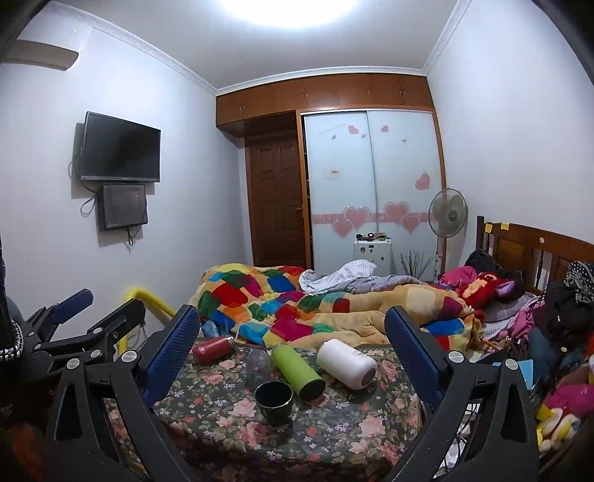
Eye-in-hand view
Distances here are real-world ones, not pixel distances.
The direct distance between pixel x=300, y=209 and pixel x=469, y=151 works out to 2.2 meters.
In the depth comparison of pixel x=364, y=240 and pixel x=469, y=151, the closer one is pixel x=469, y=151.
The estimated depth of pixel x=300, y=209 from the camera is 3.1 meters.
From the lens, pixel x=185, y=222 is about 2.0 meters away.
